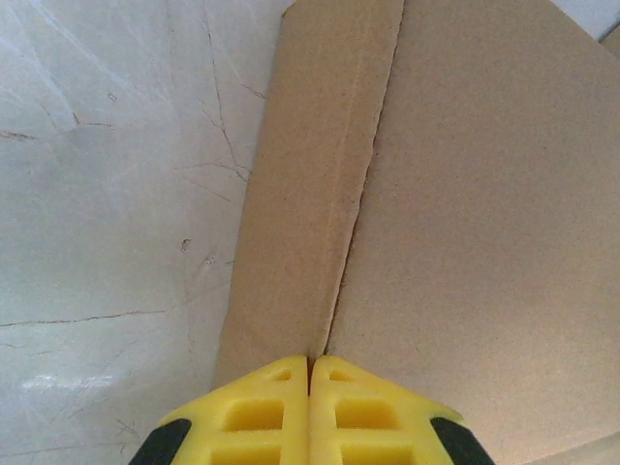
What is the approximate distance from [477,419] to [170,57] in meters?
0.148

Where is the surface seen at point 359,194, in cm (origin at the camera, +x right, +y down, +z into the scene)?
(1.2, -0.8, 8.2)

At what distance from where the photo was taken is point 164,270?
0.113 metres

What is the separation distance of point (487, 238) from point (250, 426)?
0.078m

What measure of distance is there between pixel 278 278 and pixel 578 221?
0.345ft

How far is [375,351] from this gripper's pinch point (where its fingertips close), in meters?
0.018

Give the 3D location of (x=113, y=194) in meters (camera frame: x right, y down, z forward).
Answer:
(-0.051, -0.011, 0.102)

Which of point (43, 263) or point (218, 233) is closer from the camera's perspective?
point (43, 263)

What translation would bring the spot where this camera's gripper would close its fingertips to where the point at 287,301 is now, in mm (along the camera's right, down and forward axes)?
(-5, -18, 3)

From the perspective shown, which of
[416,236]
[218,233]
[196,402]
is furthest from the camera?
[218,233]

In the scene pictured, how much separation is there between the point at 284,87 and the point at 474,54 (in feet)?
0.163

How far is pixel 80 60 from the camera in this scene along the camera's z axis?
0.303 feet

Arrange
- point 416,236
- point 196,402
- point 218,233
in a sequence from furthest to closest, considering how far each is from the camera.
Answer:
point 218,233
point 416,236
point 196,402

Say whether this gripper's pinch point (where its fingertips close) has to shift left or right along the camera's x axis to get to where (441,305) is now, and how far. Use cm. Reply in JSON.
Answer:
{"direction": "right", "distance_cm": 3.6}

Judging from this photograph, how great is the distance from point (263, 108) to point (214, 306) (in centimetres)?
6.5

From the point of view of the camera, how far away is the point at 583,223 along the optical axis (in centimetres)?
13.0

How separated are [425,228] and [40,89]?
9.8cm

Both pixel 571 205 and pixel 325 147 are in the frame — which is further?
pixel 571 205

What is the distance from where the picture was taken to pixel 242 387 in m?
0.074

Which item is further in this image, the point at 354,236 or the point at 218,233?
the point at 218,233

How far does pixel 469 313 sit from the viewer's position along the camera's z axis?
10.9 cm

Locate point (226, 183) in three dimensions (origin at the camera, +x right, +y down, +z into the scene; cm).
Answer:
(-2.4, -1.6, 11.8)

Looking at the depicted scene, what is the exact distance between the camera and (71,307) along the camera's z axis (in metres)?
0.102

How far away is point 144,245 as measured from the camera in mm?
109

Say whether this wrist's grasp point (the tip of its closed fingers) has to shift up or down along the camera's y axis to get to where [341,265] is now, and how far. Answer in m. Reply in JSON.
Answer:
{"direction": "up", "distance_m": 0.028}

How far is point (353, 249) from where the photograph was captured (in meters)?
0.084

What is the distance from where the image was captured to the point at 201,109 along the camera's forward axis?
4.31 inches
